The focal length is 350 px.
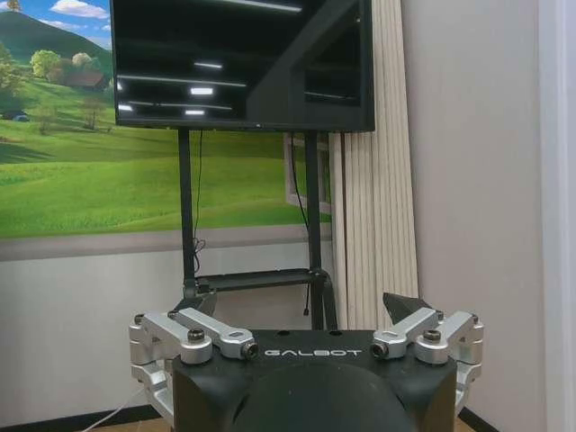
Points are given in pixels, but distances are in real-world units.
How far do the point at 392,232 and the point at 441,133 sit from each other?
1.491 feet

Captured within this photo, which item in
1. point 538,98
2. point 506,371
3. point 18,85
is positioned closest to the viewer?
point 538,98

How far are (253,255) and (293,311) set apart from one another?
1.059ft

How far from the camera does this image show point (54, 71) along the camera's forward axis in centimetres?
134.9

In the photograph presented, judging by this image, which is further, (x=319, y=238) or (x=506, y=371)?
(x=319, y=238)

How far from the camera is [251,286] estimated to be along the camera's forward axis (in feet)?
4.102

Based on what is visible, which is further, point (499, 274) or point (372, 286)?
point (372, 286)

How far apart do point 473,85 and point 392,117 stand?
1.173 feet

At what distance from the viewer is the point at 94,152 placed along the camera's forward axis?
1.388m

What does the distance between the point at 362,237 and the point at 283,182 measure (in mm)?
419

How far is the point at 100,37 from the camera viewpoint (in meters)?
1.384

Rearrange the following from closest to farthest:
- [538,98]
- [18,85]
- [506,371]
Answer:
[538,98] → [506,371] → [18,85]

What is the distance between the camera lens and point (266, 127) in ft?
4.194

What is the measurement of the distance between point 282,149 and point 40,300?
45.07 inches

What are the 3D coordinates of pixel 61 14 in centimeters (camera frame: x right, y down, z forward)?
(-86.4, -79.7, 135.2)

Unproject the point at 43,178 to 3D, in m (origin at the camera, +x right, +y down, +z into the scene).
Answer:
(-0.930, -0.159, 1.347)

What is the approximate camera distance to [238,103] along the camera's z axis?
127.4cm

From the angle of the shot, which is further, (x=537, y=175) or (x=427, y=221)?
(x=427, y=221)

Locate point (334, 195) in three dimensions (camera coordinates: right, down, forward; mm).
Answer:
(216, -103, 1521)

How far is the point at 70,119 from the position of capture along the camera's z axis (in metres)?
1.365

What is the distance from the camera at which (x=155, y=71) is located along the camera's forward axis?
46.85 inches

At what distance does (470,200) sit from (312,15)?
0.921 meters

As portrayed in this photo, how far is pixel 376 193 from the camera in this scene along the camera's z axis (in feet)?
5.013
